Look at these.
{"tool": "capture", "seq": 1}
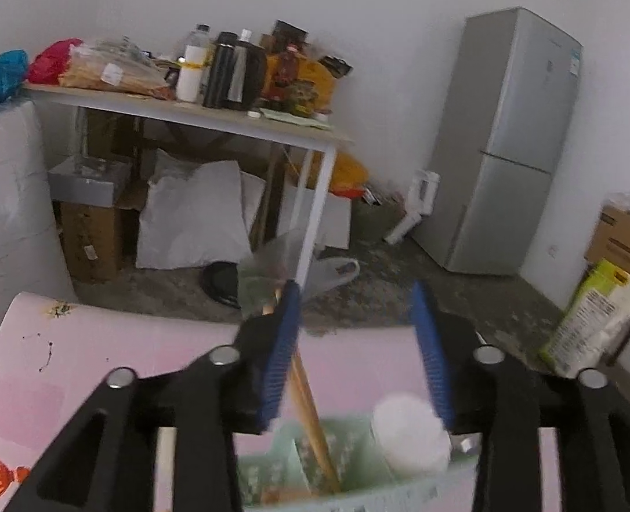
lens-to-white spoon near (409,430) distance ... 0.19 m
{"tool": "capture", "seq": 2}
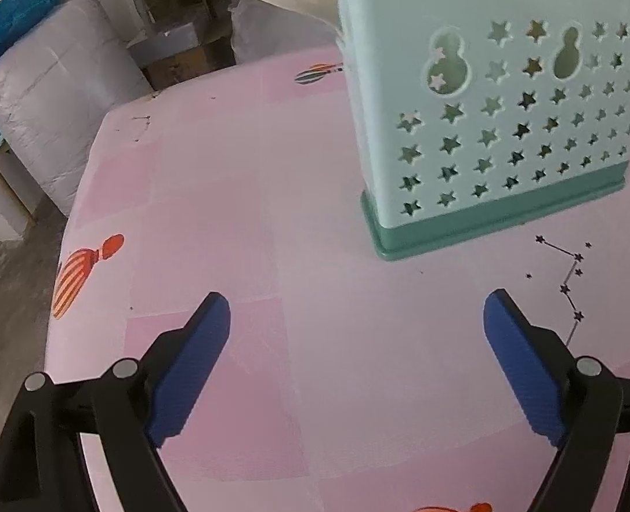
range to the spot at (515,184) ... 0.16 m
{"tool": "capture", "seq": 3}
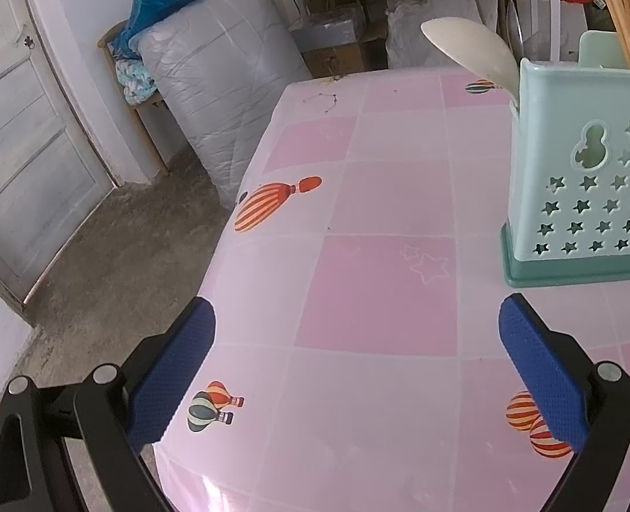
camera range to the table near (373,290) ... 0.23 m
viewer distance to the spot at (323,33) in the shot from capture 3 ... 1.13 m
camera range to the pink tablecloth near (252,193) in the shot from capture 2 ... 0.24 m
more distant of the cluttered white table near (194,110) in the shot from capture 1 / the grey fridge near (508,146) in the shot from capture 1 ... the grey fridge
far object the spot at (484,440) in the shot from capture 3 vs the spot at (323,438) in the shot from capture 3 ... the spot at (323,438) in the shot from capture 3
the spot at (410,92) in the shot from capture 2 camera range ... 0.11 m
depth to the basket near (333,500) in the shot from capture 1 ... 0.17 m
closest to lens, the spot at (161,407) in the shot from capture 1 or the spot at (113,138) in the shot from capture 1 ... the spot at (161,407) in the shot from capture 1
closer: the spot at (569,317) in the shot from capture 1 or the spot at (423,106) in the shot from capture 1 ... the spot at (569,317) in the shot from capture 1
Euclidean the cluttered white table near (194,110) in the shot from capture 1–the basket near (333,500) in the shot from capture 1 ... 0.91 m
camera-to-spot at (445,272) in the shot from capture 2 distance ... 0.17 m
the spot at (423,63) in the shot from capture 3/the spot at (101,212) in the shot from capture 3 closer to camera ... the spot at (423,63) in the shot from capture 3
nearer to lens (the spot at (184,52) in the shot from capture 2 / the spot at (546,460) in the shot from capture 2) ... the spot at (546,460) in the shot from capture 2
